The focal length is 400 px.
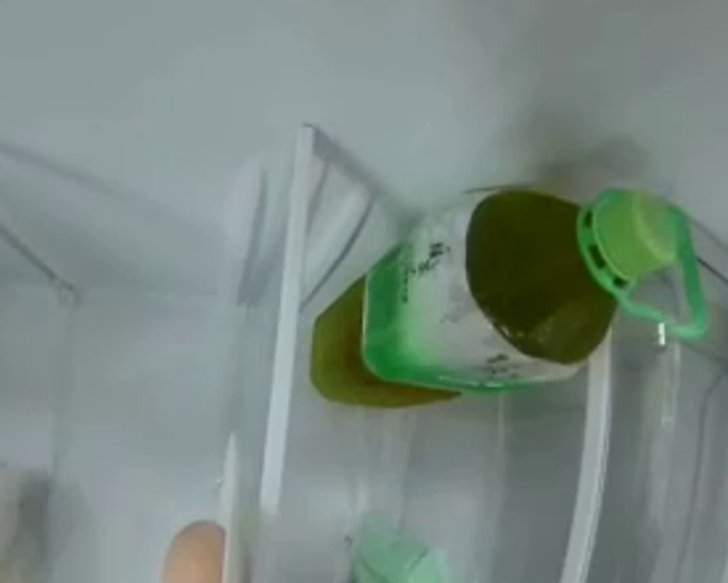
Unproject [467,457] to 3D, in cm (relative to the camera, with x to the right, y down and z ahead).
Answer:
(12.6, 18.3, 44.2)

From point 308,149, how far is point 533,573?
0.456 m

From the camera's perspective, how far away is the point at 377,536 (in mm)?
345

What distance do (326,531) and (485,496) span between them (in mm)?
198

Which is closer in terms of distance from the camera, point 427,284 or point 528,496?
point 427,284

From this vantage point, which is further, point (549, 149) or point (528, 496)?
point (528, 496)

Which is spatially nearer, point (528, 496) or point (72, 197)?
point (72, 197)

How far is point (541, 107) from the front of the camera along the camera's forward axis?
167mm

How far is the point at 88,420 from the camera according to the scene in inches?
13.20

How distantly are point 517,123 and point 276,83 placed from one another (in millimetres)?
99

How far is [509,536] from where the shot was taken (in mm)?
409

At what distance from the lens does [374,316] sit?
0.254 meters

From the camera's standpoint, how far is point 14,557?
0.688 ft

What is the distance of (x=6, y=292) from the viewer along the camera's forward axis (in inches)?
13.30

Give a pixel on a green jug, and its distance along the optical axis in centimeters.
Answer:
(509, 295), 17.9 centimeters

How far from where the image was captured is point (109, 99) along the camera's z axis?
0.154m

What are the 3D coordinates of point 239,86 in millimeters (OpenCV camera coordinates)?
(-46, -86, 160)

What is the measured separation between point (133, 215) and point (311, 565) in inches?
15.06
